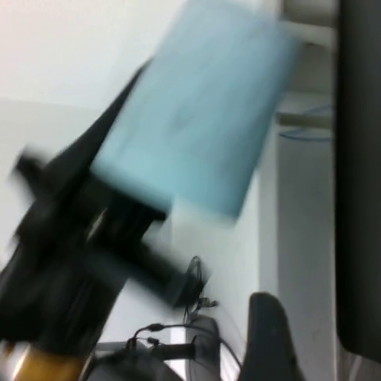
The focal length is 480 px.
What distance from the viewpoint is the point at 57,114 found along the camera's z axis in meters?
1.192

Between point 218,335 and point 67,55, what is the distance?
659mm

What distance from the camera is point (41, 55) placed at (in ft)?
3.346

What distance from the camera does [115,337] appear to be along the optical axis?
1190 millimetres

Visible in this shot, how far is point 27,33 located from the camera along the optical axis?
3.117ft

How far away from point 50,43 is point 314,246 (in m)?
0.674

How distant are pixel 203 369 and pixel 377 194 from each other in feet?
2.161

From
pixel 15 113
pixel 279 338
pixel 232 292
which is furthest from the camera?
pixel 15 113

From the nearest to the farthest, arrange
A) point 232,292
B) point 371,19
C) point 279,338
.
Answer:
1. point 279,338
2. point 371,19
3. point 232,292

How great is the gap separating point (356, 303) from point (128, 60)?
0.724m

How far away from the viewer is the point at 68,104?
1.215 metres

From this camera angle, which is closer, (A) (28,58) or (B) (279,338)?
(B) (279,338)

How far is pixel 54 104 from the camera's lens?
1.203 metres

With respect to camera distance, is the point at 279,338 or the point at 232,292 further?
the point at 232,292

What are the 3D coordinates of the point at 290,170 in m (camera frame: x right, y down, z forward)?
(0.143, -0.029, 0.691)

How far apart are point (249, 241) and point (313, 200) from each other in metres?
0.144

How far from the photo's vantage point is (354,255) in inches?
21.37

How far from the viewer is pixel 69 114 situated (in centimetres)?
119.9

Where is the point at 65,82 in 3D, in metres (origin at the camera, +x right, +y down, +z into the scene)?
(-0.294, -0.256, 1.126)

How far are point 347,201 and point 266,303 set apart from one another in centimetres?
47.9

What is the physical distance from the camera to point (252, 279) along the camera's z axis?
2.521ft

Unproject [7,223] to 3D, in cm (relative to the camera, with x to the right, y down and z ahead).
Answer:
(-43.9, 7.9, 114.0)

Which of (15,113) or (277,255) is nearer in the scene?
(277,255)
